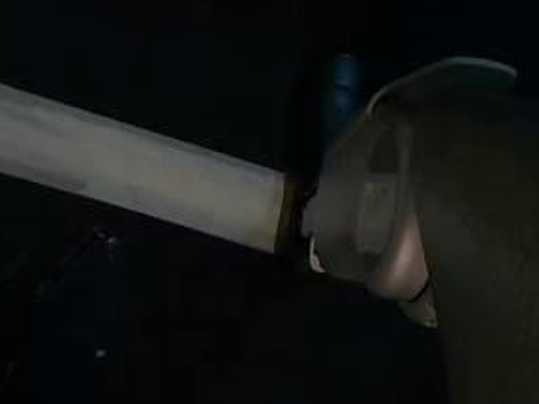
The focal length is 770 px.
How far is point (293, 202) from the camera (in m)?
0.659
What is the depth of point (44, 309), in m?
0.083
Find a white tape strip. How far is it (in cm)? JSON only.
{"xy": [87, 155], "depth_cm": 63.4}
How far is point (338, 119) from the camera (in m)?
0.631
